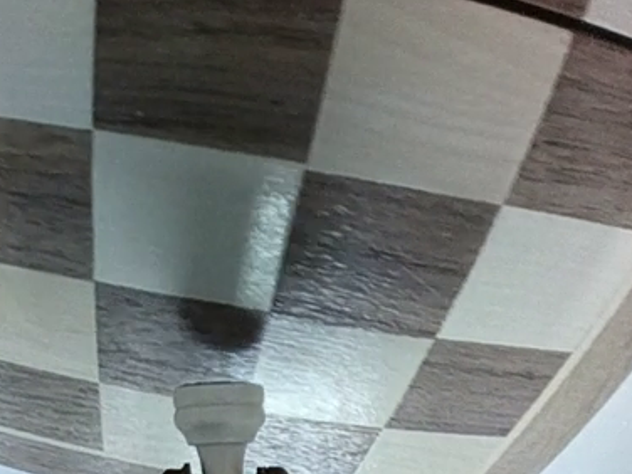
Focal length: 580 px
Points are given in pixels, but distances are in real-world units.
- how far is it point (222, 7) to point (2, 459)
- 138 millimeters
- how far is it point (300, 288) to point (526, 24)
- 54 millimeters
- how far is it point (624, 357) to point (582, 47)
- 71 millimeters
- Which has the larger distance to the camera, point (582, 47) or point (300, 288)?
- point (300, 288)
